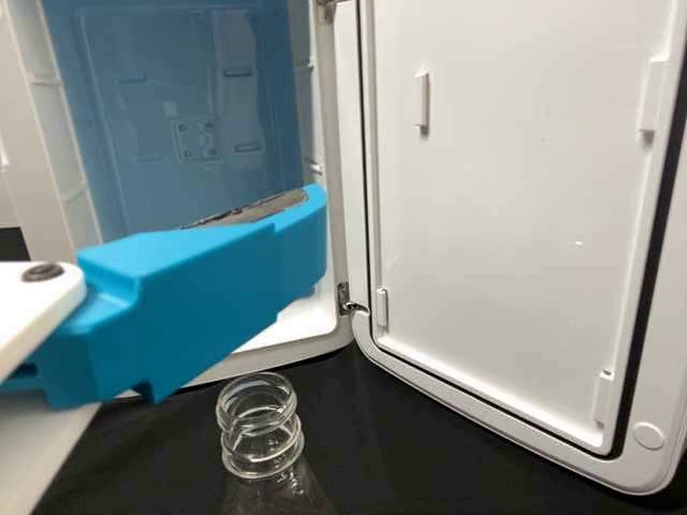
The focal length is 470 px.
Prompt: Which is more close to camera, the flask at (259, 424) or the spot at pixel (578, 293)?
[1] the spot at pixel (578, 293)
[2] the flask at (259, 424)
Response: [2]

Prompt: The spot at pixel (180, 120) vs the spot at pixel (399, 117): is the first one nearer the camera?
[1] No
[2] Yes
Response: [1]

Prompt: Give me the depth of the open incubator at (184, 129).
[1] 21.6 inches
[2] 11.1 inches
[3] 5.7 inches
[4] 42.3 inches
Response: [1]

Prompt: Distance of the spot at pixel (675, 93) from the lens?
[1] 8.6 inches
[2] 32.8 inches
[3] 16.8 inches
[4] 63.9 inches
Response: [1]

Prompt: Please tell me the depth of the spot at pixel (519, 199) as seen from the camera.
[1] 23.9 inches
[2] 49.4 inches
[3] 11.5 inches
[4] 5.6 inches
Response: [3]

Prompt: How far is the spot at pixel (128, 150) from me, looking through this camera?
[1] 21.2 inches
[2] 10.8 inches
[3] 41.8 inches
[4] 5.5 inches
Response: [1]

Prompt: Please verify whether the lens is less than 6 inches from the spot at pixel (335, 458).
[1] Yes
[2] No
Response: [2]

